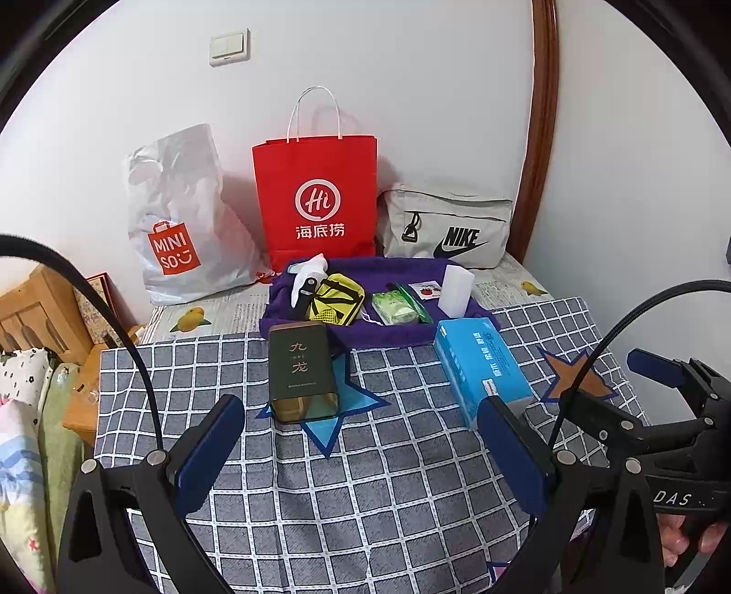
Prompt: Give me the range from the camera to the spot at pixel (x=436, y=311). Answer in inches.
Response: 19.2

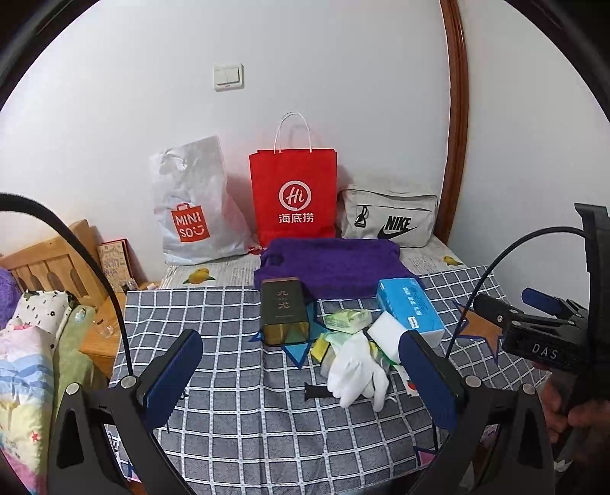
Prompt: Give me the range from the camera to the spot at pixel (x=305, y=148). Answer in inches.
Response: 26.2

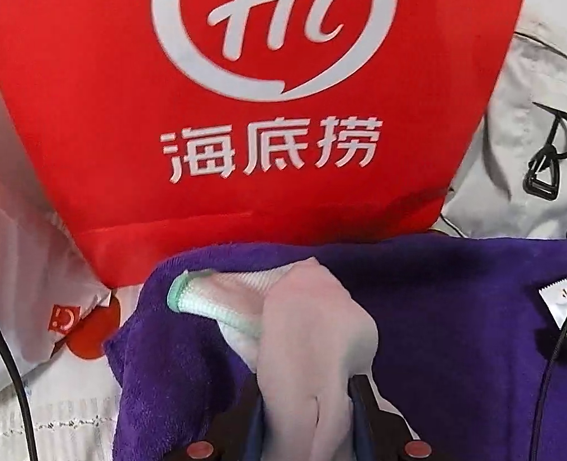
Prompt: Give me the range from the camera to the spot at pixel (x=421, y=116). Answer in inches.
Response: 5.8

